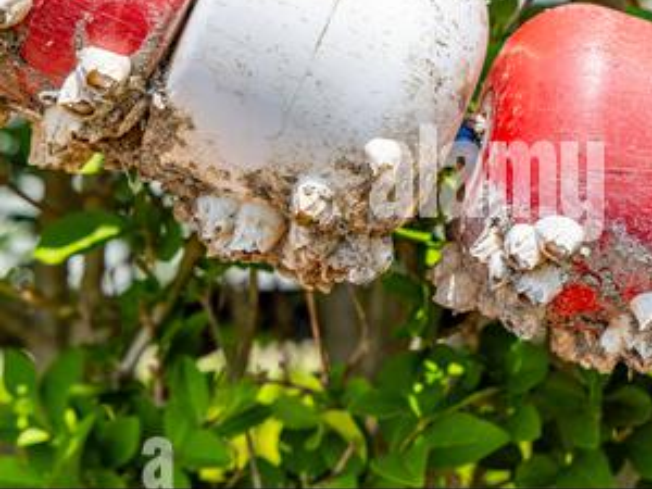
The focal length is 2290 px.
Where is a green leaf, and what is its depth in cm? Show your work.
Pixel: (77, 235)
Edge pixels: (35, 253), (120, 218)
Size in pixels = sqrt((120 - 35)^2 + (253 - 218)^2) = 92 px
True size: about 4.7 cm
Distance from the camera = focal length * true size / size in pixels = 2290 * 4.7 / 92 = 117.0 cm
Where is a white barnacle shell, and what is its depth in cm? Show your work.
Pixel: (255, 229)
Edge pixels: (229, 253), (277, 211)
Size in pixels = sqrt((277 - 229)^2 + (253 - 211)^2) = 64 px
True size: about 2.6 cm
Distance from the camera = focal length * true size / size in pixels = 2290 * 2.6 / 64 = 93.0 cm
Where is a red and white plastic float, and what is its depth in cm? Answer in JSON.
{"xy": [622, 187], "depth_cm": 94.5}
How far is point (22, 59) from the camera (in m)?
0.931
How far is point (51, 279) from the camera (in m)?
1.392
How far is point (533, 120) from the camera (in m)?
0.951
